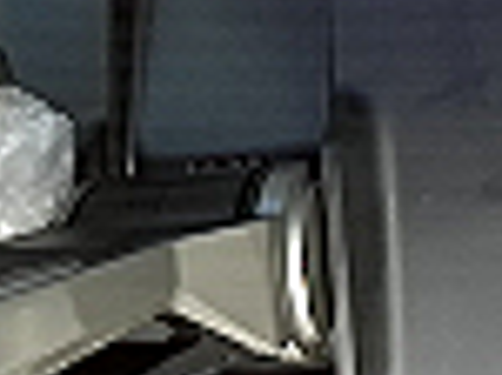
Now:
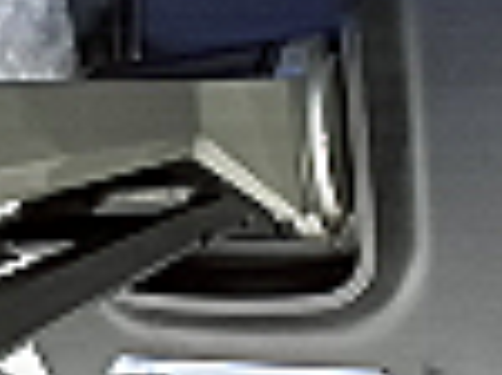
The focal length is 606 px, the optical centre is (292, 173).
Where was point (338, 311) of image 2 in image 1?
out of view
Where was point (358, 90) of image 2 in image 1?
[336, 214]
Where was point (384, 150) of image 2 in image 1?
[364, 270]
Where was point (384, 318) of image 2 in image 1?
out of view
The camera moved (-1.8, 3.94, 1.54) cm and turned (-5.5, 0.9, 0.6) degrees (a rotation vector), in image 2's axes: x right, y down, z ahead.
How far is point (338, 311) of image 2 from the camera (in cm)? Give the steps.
Same point in image 1: out of view, so can't triangulate
Depth ~ 41.2 cm
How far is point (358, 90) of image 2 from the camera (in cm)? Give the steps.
Same point in image 1: (336, 214)
Lens distortion: small
Without the rotation = (336, 214) rotated by (5.5, -0.9, -0.6) degrees = (326, 155)
Disparity in y = 155 - 90 = 65 px
Pixels from centre = 155 - 173 = -18 px
Depth = (focal length * move down - pixels from centre * move ahead) / disparity = (606 * 3.94 - (-18) * 1.54) / 65 = (2387.64 - (-27.72)) / 65 = 2415.36 / 65 = 37.2 cm
